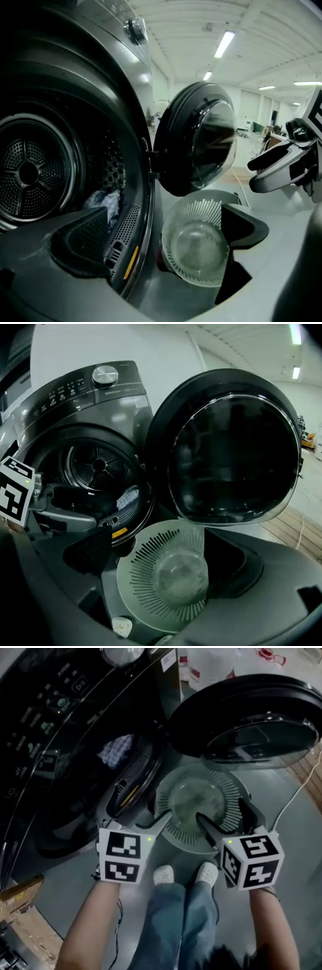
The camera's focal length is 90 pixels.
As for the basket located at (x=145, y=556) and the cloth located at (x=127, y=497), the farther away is the cloth.
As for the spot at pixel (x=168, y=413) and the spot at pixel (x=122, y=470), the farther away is the spot at pixel (x=122, y=470).
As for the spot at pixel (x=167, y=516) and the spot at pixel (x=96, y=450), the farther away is the spot at pixel (x=96, y=450).
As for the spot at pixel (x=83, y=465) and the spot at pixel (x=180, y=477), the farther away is the spot at pixel (x=83, y=465).
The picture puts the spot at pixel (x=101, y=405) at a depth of seventeen centimetres.
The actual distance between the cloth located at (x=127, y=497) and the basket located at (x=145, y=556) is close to thirty centimetres.
